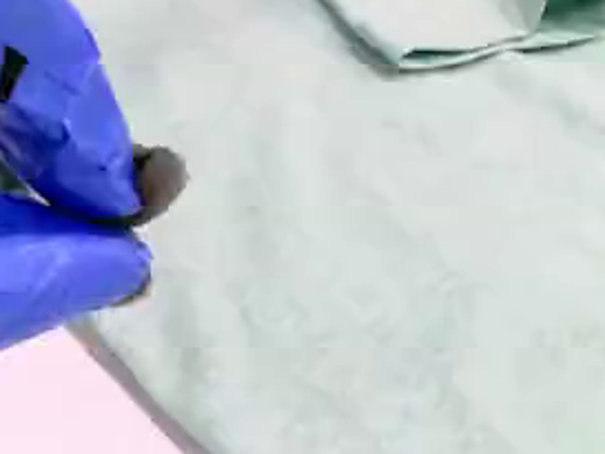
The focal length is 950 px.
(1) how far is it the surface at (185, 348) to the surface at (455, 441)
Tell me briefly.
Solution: approx 2.0 inches
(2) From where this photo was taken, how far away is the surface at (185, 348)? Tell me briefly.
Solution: Its depth is about 6.7 inches.
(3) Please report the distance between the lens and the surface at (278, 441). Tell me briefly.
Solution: 6.2 inches or so.
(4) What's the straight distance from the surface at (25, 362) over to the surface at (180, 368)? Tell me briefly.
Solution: It comes to 1.1 inches.
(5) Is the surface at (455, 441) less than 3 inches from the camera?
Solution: No.
